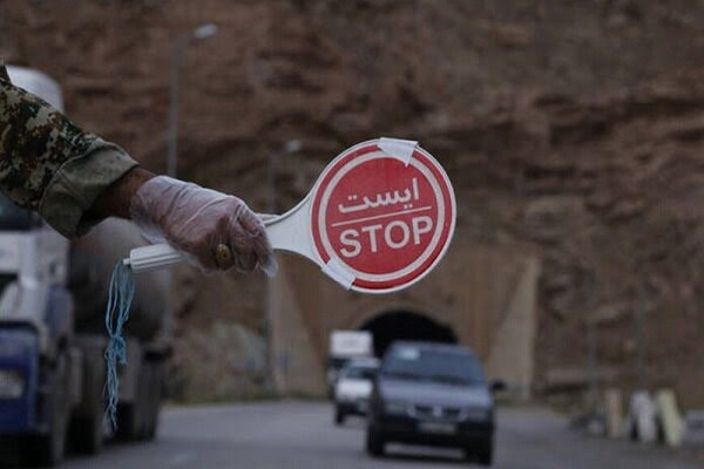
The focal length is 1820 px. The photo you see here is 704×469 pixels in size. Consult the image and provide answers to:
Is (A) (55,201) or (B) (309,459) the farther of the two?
(B) (309,459)

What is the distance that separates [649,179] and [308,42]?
52.5 feet

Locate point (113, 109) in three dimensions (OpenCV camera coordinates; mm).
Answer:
(-10253, -5366, 78312)

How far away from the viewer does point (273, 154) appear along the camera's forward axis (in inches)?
3049

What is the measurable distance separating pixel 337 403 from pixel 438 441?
627 inches

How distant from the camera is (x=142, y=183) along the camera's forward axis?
3.18 m

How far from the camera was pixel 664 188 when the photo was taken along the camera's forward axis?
7894cm

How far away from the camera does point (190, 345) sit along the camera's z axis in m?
68.9

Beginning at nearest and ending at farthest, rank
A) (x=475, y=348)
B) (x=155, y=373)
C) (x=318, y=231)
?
(x=318, y=231) < (x=155, y=373) < (x=475, y=348)

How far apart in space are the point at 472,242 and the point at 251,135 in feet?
34.6

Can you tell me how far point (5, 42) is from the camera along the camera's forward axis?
7844 cm

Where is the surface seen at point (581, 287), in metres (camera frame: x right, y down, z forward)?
(9.73, 2.26, 77.38)

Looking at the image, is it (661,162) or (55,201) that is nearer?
(55,201)

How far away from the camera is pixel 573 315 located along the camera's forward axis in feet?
252

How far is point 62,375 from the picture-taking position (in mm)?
18812

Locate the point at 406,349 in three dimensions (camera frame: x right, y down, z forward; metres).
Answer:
(0.78, 1.64, 25.92)

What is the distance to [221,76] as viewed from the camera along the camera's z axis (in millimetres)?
78312

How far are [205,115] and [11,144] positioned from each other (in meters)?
75.5

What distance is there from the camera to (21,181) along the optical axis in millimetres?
3195

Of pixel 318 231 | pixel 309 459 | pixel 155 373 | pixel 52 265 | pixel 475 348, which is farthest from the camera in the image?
pixel 475 348

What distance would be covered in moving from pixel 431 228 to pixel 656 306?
7371 cm

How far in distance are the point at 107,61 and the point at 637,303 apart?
82.0 feet

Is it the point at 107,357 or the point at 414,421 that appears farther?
the point at 414,421
